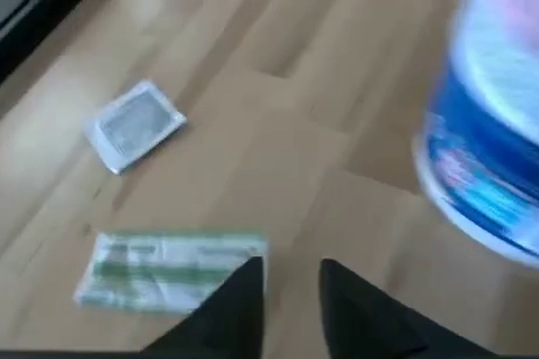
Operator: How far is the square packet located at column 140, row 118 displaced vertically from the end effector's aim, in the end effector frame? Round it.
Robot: up 3 centimetres
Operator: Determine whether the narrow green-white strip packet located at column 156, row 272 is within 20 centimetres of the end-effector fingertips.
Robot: yes
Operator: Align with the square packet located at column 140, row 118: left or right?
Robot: left
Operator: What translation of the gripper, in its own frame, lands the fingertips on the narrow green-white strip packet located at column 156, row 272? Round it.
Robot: left 6 centimetres, down 4 centimetres, forward 7 centimetres
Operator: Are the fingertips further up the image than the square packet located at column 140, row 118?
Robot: no
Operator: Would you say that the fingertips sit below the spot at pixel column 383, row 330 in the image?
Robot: no
